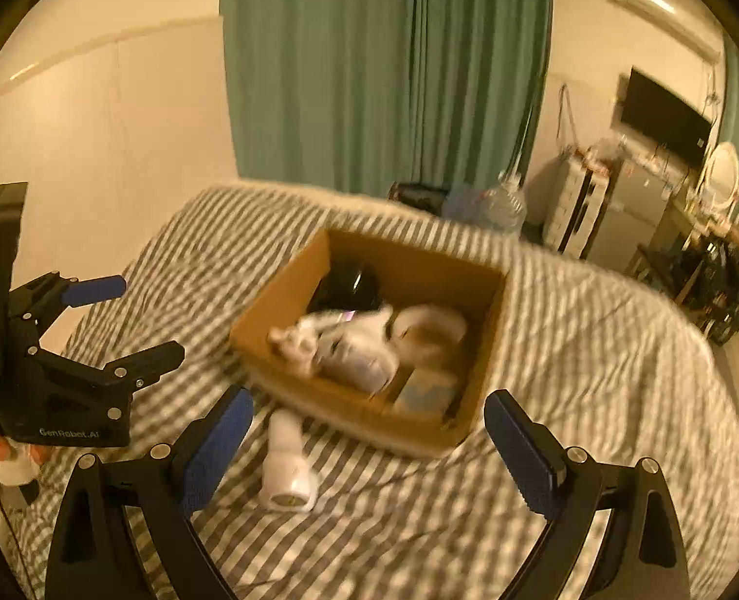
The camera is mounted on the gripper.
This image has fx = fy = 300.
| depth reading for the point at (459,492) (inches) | 8.7 |
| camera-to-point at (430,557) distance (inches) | 6.6 |
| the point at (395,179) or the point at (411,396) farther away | point at (395,179) |
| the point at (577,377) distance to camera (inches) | 10.6 |
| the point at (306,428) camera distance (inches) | 10.7 |
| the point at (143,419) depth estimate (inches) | 8.5 |
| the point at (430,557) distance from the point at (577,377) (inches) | 9.5 |
